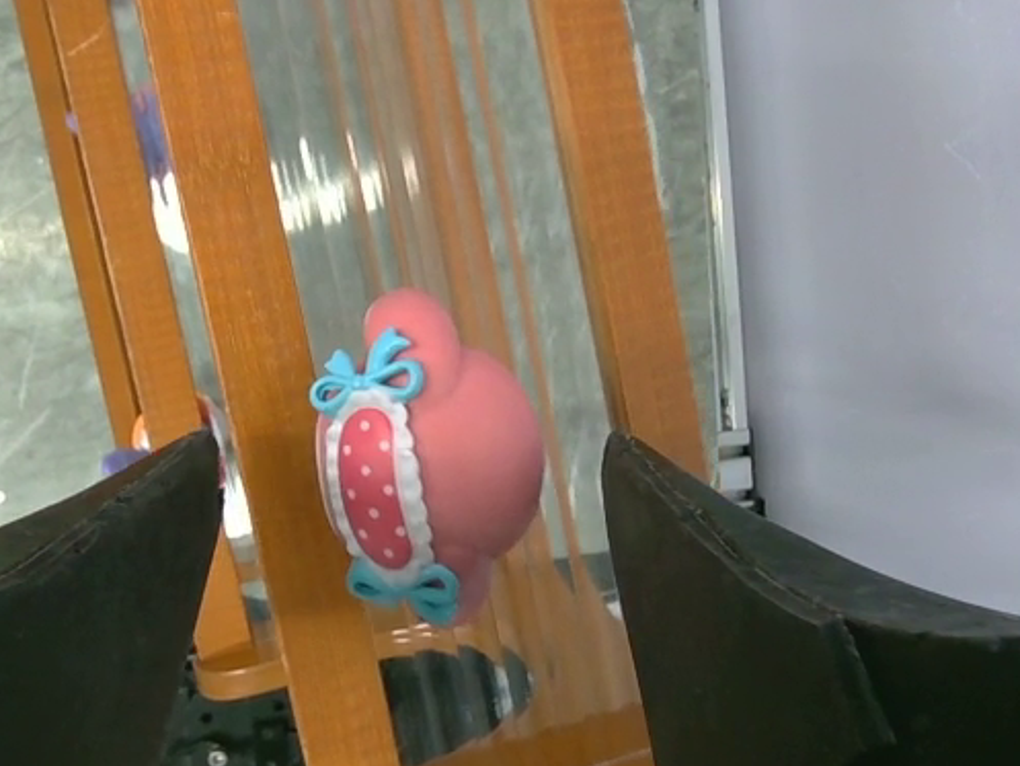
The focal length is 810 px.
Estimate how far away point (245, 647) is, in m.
0.302
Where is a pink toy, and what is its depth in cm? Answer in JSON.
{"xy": [429, 434], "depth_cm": 13.9}
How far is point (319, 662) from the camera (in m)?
0.171
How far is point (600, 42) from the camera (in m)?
0.179
